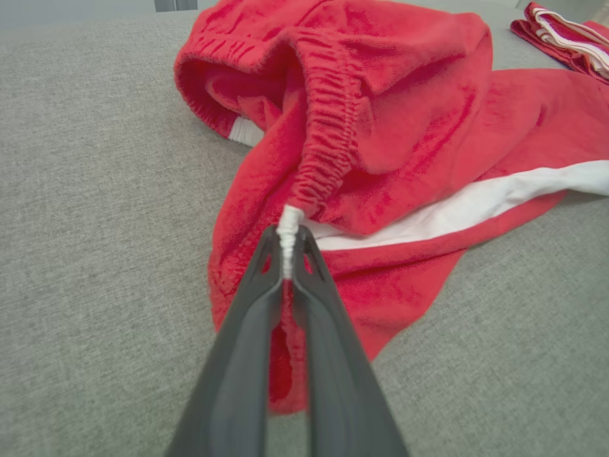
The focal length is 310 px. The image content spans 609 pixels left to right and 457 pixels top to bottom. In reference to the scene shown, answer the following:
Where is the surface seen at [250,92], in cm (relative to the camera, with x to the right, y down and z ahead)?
(-2.4, -6.1, 13.5)

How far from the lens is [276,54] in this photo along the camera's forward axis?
108 millimetres

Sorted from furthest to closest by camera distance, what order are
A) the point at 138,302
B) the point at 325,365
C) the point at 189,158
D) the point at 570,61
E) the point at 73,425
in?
the point at 570,61, the point at 189,158, the point at 138,302, the point at 73,425, the point at 325,365

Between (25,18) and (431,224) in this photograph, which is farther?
(25,18)

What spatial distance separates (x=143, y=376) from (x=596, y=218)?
261 millimetres

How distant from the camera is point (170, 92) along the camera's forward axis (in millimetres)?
183

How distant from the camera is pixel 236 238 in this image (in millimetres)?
107

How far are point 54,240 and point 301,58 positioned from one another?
121mm

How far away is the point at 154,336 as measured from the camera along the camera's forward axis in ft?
0.359

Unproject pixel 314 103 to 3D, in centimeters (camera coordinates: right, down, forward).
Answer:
(0.3, -4.0, 9.7)

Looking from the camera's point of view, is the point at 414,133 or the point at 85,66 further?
the point at 85,66

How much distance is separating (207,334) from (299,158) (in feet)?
0.239

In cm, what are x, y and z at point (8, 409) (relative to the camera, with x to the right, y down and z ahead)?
(-9.5, 5.9, 8.8)

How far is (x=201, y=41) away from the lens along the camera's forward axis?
5.05 inches

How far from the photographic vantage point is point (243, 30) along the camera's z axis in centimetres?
12.9

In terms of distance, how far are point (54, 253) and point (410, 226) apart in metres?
0.153

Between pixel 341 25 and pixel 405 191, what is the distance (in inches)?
2.92

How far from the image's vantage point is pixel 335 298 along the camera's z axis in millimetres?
77

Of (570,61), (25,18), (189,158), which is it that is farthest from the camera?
(25,18)

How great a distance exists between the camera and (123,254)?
121 mm

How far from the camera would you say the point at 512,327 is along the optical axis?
5.77 inches

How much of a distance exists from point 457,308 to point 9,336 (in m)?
0.177

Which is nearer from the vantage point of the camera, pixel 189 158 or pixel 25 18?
pixel 189 158
